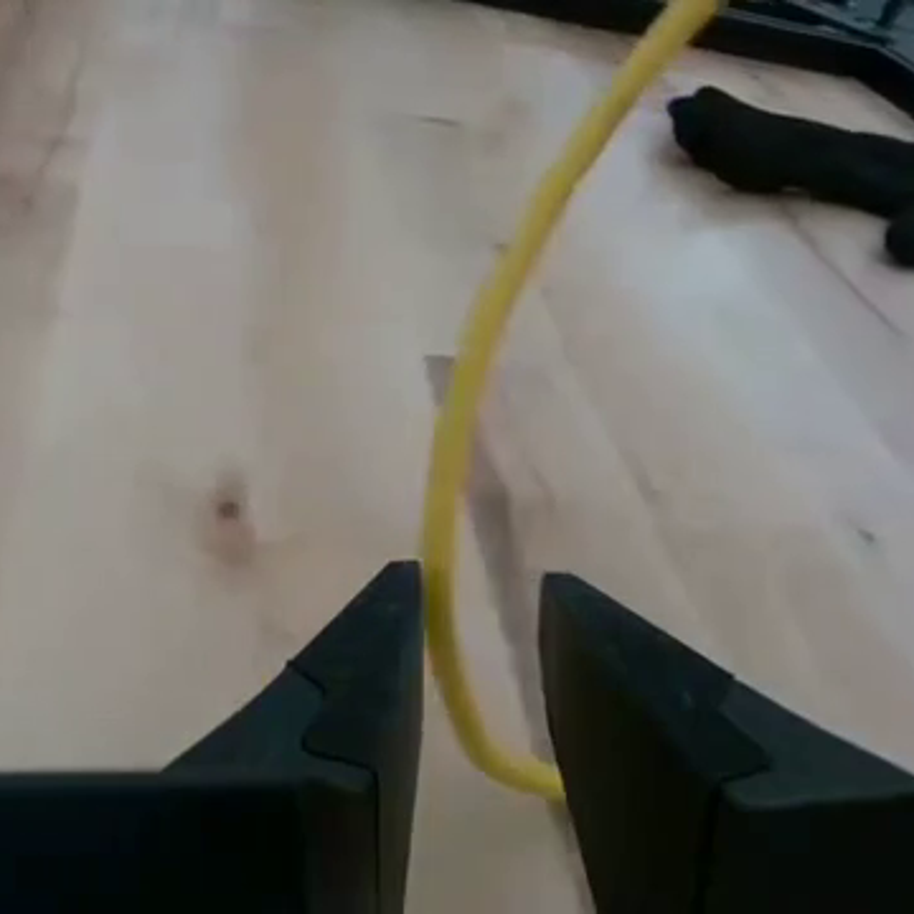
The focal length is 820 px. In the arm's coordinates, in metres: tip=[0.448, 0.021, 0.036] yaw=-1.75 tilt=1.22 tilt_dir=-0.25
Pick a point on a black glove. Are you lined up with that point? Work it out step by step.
Black glove: pixel (811, 153)
Where the gripper would land, going straight down: (429, 755)
Error right in the image ≈ 0.170 m
Error up in the image ≈ 0.284 m
Image right, in the arm's axes = (cos(yaw), sin(yaw)) = (cos(-1.75), sin(-1.75)) = (-0.178, -0.984)
Image up, in the arm's axes = (-sin(yaw), cos(yaw)) = (0.984, -0.178)
Move = error right * image right + error up * image up = 0.170 * (-0.178, -0.984) + 0.284 * (0.984, -0.178) = (0.249, -0.218) m
Target = tip + move = (0.448, 0.021) + (0.249, -0.218) = (0.697, -0.197) m
Length of the move = sqrt(0.249^2 + (-0.218)^2) = 0.331 m
Lined up (within 0.02 m)? 0.331 >= 0.02, so no
